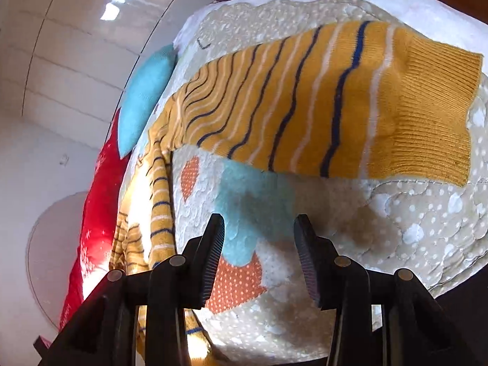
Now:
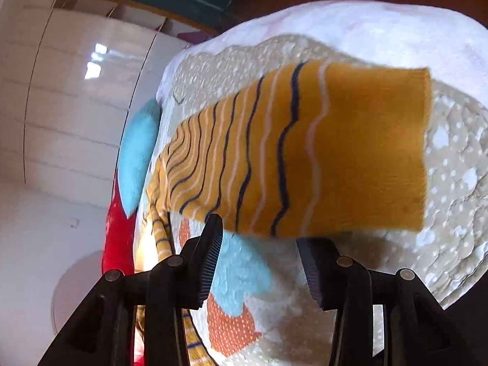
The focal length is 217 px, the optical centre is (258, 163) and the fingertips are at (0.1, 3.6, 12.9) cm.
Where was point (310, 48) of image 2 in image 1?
[373, 13]
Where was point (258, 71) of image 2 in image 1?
[311, 23]
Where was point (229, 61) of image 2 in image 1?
[274, 12]
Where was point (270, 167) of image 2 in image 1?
[322, 104]
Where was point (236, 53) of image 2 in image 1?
[284, 6]
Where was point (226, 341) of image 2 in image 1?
[219, 295]
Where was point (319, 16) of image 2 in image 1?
out of view
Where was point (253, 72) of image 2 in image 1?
[304, 24]
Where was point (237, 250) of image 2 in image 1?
[259, 189]
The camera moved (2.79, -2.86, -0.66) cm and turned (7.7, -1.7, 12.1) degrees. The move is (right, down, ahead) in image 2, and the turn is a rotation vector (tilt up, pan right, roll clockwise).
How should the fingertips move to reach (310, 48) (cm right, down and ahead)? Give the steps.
In image 1: (373, 13)
Lens distortion: too large to triangulate
Depth ≈ 14.2 cm
Right of the camera ≈ 3.9 cm
Down from the camera ≈ -8.6 cm
Offset = (right, down, depth) - fingertips = (3.9, -8.6, 14.2) - (0.1, 3.6, 12.9) = (3.8, -12.2, 1.3) cm
Between the fingers? no
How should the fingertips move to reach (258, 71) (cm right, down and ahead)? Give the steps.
In image 1: (311, 23)
Lens distortion: too large to triangulate
Depth ≈ 19.1 cm
Right of the camera ≈ 0.1 cm
Down from the camera ≈ -8.6 cm
Offset = (right, down, depth) - fingertips = (0.1, -8.6, 19.1) - (0.1, 3.6, 12.9) = (0.0, -12.2, 6.2) cm
Between the fingers? no
